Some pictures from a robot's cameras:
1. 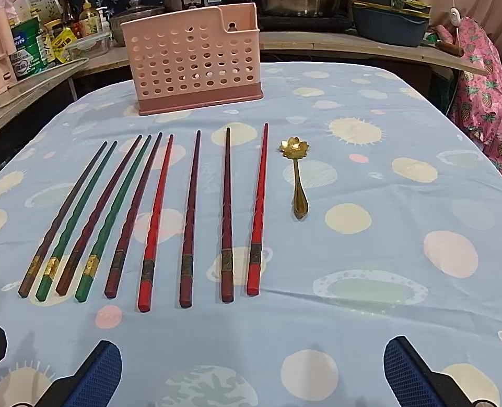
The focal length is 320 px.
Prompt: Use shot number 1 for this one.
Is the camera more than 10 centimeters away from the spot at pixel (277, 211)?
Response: yes

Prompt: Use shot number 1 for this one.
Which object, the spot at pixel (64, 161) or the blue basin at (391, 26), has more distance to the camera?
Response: the blue basin at (391, 26)

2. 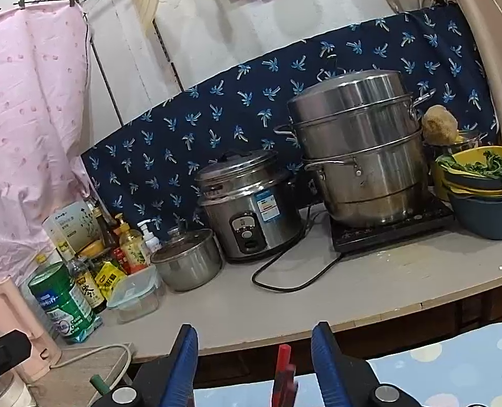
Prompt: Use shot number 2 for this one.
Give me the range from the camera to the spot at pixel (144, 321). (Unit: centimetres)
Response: roughly 74.0 centimeters

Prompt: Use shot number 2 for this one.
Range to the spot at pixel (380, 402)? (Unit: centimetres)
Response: roughly 6.5 centimeters

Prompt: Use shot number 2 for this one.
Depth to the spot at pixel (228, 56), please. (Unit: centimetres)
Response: roughly 106.9 centimeters

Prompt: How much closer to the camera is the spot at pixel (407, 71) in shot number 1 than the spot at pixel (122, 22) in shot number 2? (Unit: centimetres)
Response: 28.0 centimeters

